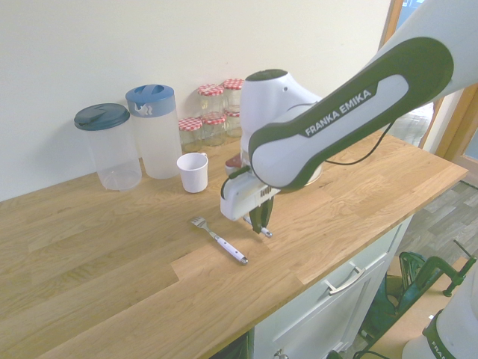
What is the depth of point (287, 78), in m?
0.450
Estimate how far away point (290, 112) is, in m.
0.432
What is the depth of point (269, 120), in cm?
46.8
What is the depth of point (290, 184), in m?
0.392
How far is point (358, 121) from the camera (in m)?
0.319
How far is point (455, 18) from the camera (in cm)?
26.5
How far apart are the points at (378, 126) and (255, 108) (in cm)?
20.0
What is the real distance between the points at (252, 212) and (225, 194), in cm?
11.9
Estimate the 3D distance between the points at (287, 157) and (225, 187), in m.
0.173
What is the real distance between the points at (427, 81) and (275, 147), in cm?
17.2
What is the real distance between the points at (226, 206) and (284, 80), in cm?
23.9
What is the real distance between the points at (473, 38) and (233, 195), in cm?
37.2
